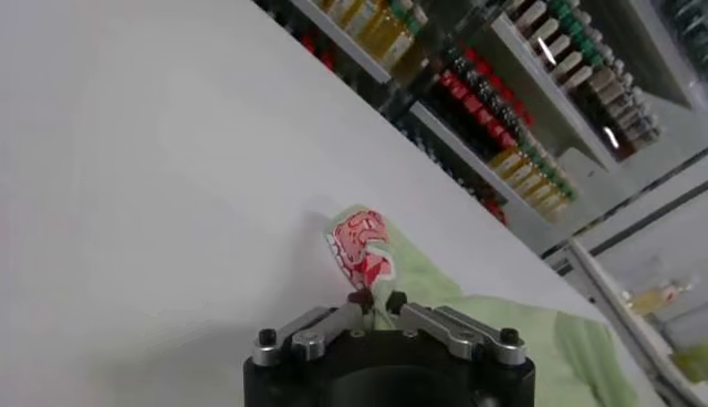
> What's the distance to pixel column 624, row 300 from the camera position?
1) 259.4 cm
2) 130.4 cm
2
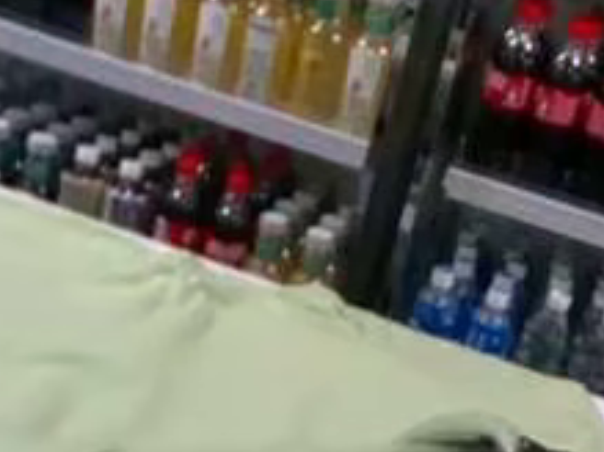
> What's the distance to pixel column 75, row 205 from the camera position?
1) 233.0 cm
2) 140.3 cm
2
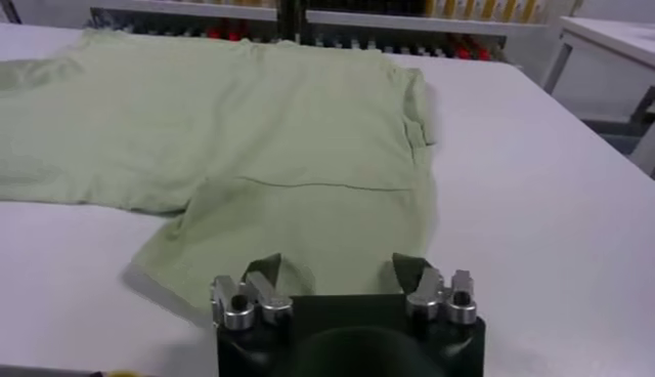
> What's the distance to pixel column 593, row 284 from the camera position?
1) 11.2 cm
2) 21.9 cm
2
